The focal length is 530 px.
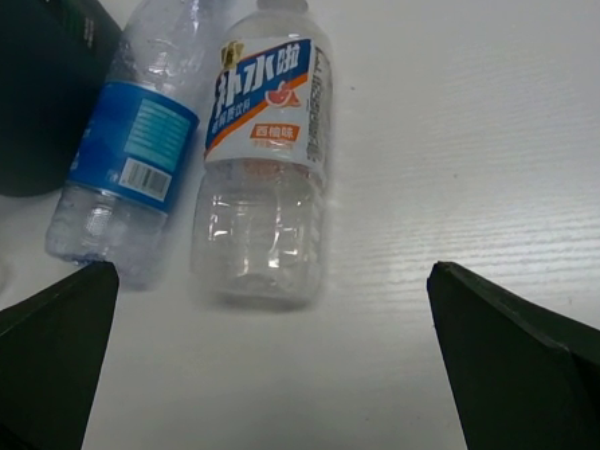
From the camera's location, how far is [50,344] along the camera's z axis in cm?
10.7

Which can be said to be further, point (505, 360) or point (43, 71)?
point (43, 71)

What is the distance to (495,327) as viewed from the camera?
0.352ft

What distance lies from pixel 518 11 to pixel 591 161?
10.4 centimetres

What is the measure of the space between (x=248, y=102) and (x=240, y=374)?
15.8 centimetres

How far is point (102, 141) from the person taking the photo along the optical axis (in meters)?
0.291

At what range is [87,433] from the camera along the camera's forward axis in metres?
0.326

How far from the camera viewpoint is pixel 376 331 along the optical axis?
0.306 metres

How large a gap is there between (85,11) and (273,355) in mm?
230

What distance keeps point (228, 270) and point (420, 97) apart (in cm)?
16.1

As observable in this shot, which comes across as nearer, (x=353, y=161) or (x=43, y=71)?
(x=43, y=71)

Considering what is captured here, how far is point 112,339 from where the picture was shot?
335 mm

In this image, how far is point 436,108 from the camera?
324mm

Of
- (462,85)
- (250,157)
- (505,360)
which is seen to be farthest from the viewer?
(462,85)

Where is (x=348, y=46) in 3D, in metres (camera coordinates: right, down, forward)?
(0.032, -0.118, 0.343)

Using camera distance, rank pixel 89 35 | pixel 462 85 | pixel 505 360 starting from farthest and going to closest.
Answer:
pixel 462 85 → pixel 89 35 → pixel 505 360

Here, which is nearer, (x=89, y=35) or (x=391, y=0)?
(x=89, y=35)

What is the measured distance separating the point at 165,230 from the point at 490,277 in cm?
20.0

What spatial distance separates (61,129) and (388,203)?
203 mm

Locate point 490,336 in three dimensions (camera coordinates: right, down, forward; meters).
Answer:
(0.039, 0.023, 0.110)

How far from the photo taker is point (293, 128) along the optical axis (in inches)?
10.79

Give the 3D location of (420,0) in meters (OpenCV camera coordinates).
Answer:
(0.079, -0.147, 0.340)

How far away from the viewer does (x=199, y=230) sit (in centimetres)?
27.7
